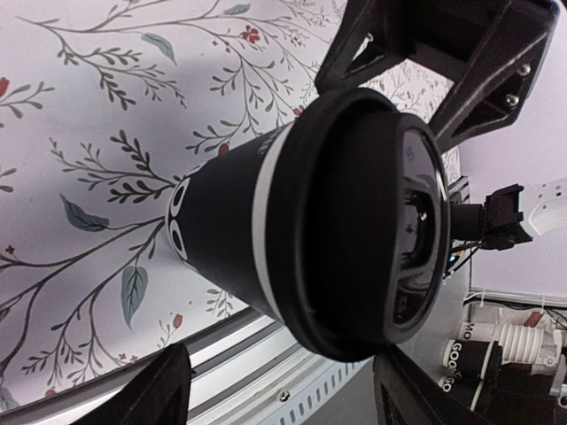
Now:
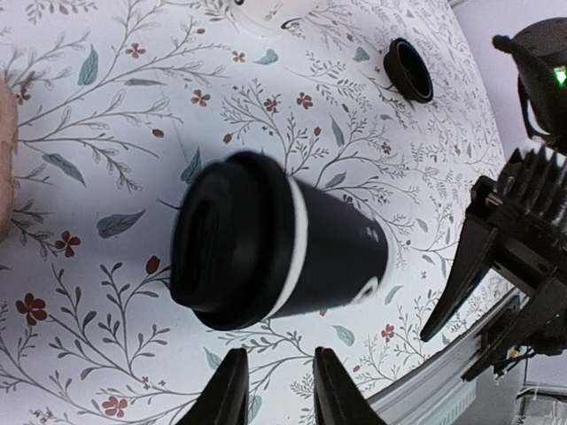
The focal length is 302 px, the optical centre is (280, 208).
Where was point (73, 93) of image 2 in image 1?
out of view
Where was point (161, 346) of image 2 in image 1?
[6, 195]
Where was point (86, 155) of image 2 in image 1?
out of view
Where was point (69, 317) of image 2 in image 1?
out of view
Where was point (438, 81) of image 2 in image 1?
out of view
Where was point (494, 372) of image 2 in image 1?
[441, 270]
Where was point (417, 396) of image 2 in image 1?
hidden
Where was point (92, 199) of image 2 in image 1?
out of view
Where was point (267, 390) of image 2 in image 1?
[154, 259]
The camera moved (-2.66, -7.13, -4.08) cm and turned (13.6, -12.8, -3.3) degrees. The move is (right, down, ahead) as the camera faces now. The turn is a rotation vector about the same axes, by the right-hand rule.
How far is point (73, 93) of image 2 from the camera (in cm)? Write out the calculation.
Match in image 1: out of view, so can't triangulate
Estimated depth: about 15.6 cm
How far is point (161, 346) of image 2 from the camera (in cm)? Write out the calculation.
Match in image 1: (6, 195)
Lens distortion: too large to triangulate
Estimated depth: about 16.3 cm
